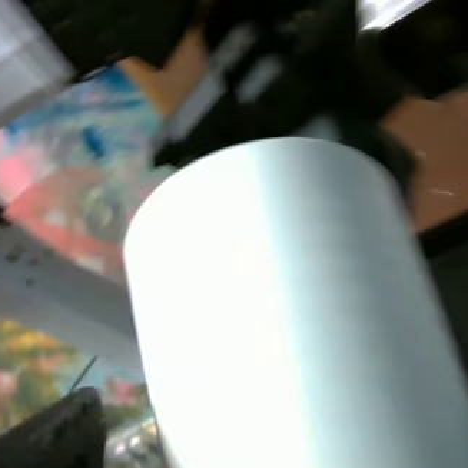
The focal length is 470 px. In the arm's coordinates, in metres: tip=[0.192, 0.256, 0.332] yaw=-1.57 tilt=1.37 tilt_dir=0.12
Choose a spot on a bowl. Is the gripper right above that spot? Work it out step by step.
Bowl: pixel (288, 329)
Going straight down, the gripper lands: below the picture
Error right in the picture ~ 0.012 m
Error up in the picture ~ 0.003 m
Picture right, in the arm's axes = (cos(yaw), sin(yaw)) = (cos(-1.57), sin(-1.57)) = (0.001, -1.000)
Picture up, in the arm's axes = (-sin(yaw), cos(yaw)) = (1.000, 0.001)
Move = error right * picture right + error up * picture up = 0.012 * (0.001, -1.000) + 0.003 * (1.000, 0.001) = (0.003, -0.012) m
New position = tip + move = (0.192, 0.256) + (0.003, -0.012) = (0.195, 0.244) m
Length of the move = sqrt(0.003**2 + (-0.012)**2) = 0.012 m
Lined up (within 0.02 m)? 0.012 < 0.02, so yes
